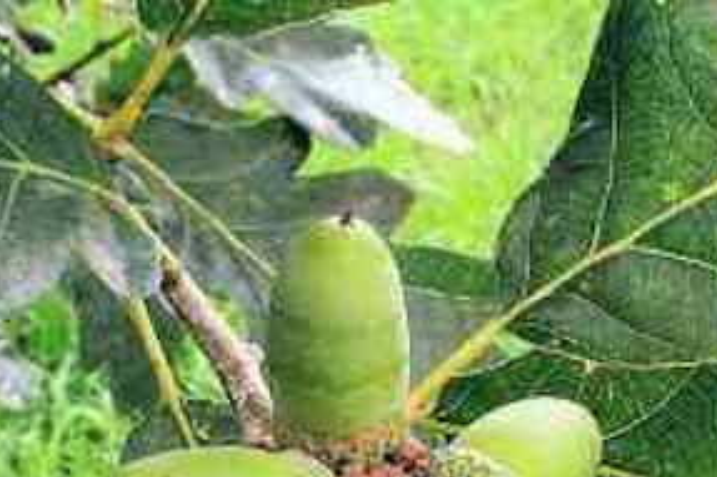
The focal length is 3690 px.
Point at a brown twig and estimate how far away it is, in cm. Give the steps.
Location: (223, 353)
Endpoints: (168, 260), (271, 443)
Span in the image = √((271 - 168)² + (443 - 260)²) = 210 px
Physical span ≈ 2.5 cm
Depth = focal length × physical span / span in the image = 3690 × 2.5 / 210 = 43.9 cm
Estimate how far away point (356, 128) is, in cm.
58.2
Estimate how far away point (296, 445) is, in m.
0.41
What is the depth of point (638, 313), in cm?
44.5
